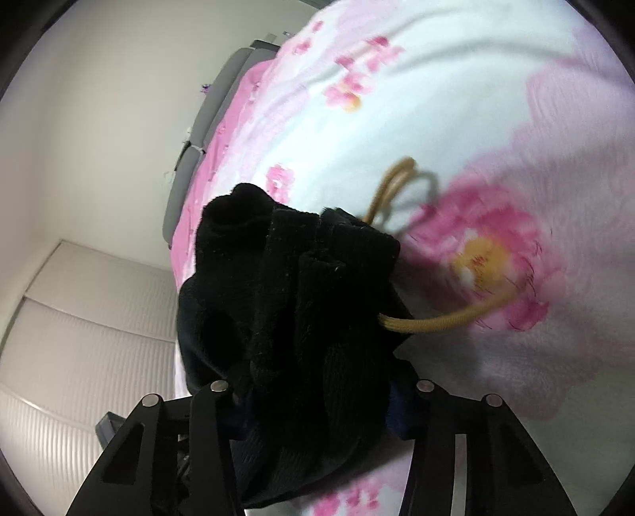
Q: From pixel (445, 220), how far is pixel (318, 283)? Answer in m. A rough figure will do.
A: 0.06 meters
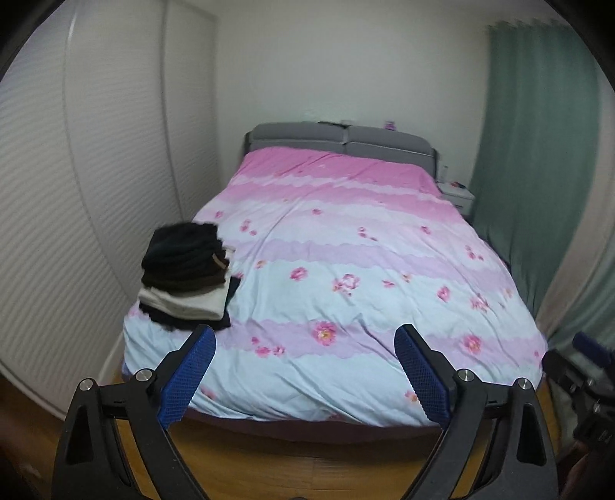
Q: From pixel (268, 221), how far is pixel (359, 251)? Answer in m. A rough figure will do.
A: 0.46 meters
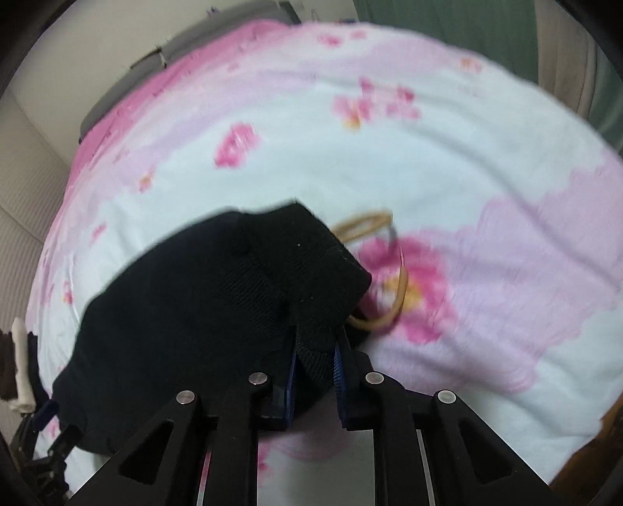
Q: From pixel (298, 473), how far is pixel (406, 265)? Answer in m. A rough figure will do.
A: 0.16 meters
